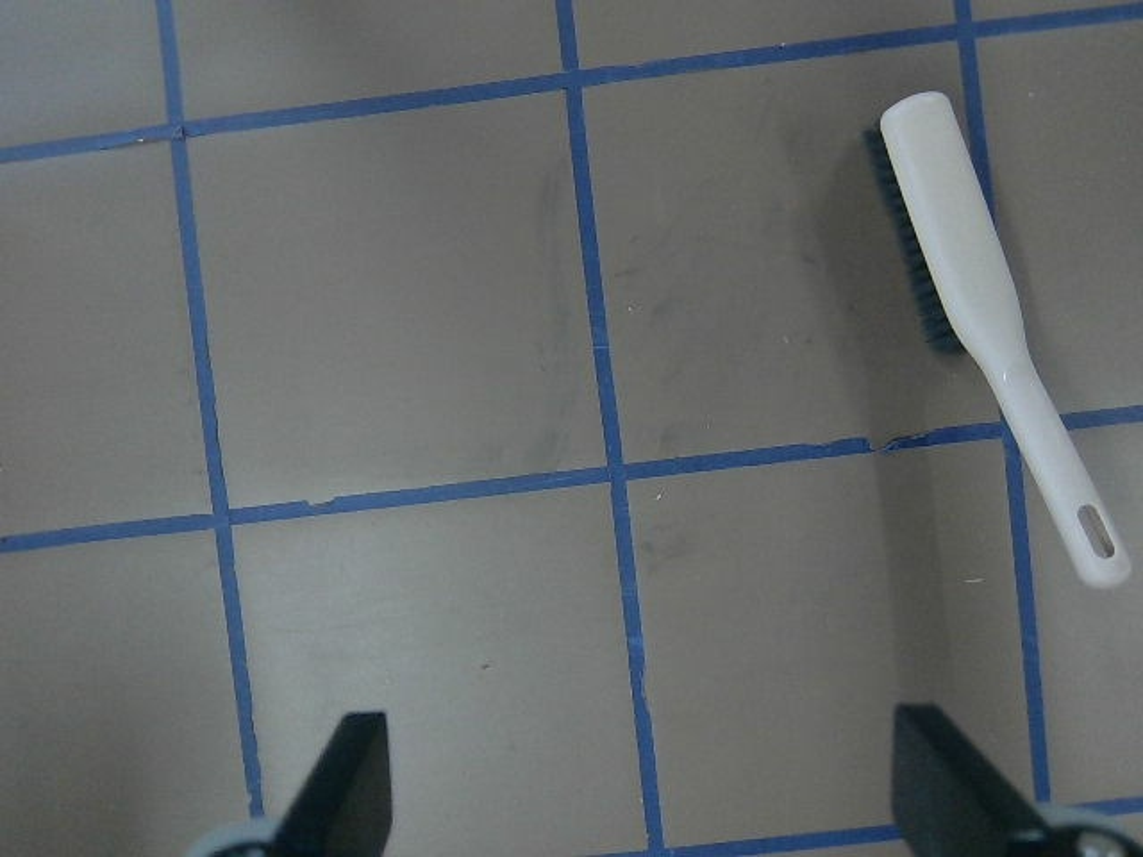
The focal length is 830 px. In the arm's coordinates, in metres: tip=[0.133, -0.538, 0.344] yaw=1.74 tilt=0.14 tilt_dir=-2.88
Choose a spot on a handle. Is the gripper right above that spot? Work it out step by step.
Handle: pixel (1093, 543)
Spot straight below the gripper: (609, 546)
Gap right in the picture ~ 0.241 m
Gap up in the picture ~ 0.007 m
Picture right, in the arm's axes = (cos(yaw), sin(yaw)) = (cos(1.74), sin(1.74)) = (-0.168, 0.986)
Picture up, in the arm's axes = (-sin(yaw), cos(yaw)) = (-0.986, -0.168)
Move = gap right * picture right + gap up * picture up = 0.241 * (-0.168, 0.986) + 0.007 * (-0.986, -0.168) = (-0.047, 0.236) m
Target = tip + move = (0.133, -0.538) + (-0.047, 0.236) = (0.086, -0.302) m
Distance to move = sqrt((-0.047)**2 + 0.236**2) = 0.241 m
Lined up (within 0.02 m)? 0.241 >= 0.02, so no
